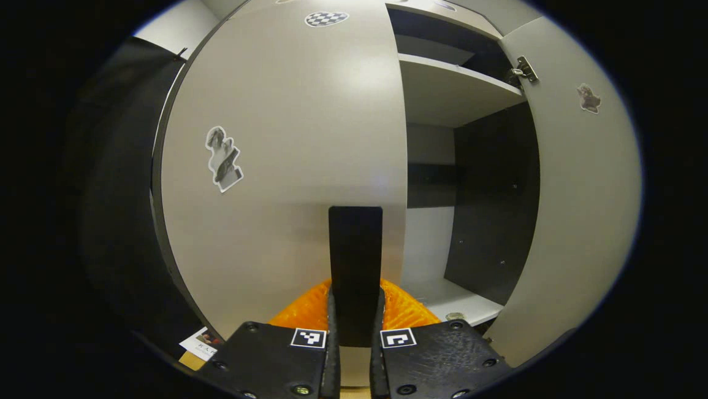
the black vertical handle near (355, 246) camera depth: 12 centimetres.
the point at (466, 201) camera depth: 40 centimetres.
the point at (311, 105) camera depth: 14 centimetres.
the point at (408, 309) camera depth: 9 centimetres.
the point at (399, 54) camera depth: 16 centimetres.
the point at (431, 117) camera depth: 37 centimetres.
